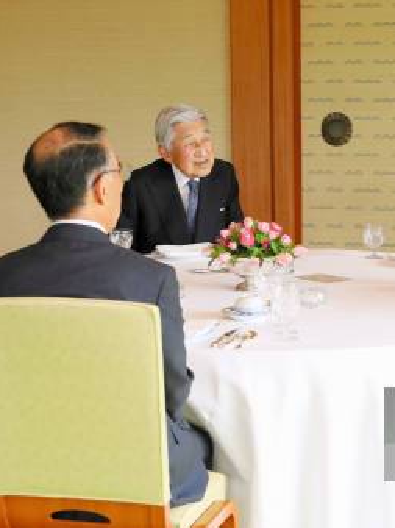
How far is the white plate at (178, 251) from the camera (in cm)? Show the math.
Edge pixels: (153, 252), (209, 249)
True size across the view ≈ 20.9 cm
Apparent size = sqrt((209 - 153)^2 + (252 - 249)^2) = 56 px
Focal length ≈ 1280 px
Depth = focal length * true size / apparent size = 1280 * 20.9 / 56 = 477.7 cm
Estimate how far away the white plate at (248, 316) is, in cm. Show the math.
Edge pixels: (223, 312), (267, 318)
True size across the view ≈ 12.4 cm
Apparent size = sqrt((267 - 223)^2 + (318 - 312)^2) = 44 px
Depth = focal length * true size / apparent size = 1280 * 12.4 / 44 = 360.7 cm
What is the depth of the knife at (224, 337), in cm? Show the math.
Edge pixels: (213, 347), (238, 328)
True size across the view ≈ 8.1 cm
Apparent size = sqrt((238 - 213)^2 + (347 - 328)^2) = 31 px
Depth = focal length * true size / apparent size = 1280 * 8.1 / 31 = 334.5 cm
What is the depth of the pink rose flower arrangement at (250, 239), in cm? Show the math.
Edge pixels: (208, 253), (304, 250)
True size across the view ≈ 30.1 cm
Apparent size = sqrt((304 - 208)^2 + (253 - 250)^2) = 96 px
Depth = focal length * true size / apparent size = 1280 * 30.1 / 96 = 401.3 cm
